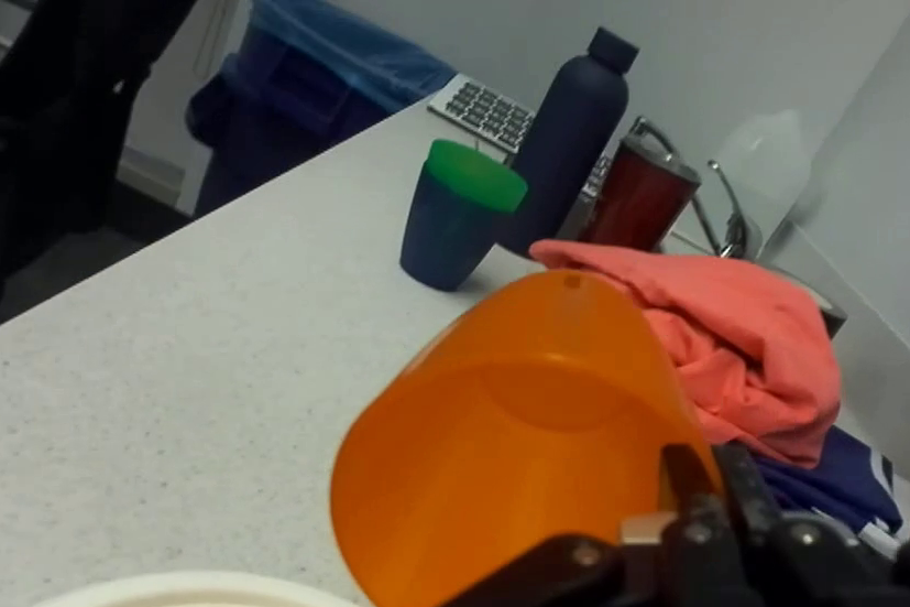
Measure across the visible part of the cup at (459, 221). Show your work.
True size ~ 6.7 cm
Opposite edges: (413, 198), (495, 239)
Size in the image = sqrt((495 - 413)**2 + (239 - 198)**2) = 92 px
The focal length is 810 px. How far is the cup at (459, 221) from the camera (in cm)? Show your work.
Distance = focal length * true size / size in the image = 810 * 6.7 / 92 = 59.0 cm
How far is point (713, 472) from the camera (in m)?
0.15
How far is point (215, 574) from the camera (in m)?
0.27
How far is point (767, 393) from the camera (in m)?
0.63
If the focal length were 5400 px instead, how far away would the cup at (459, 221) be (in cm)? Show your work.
Distance = focal length * true size / size in the image = 5400 * 6.7 / 92 = 393.3 cm
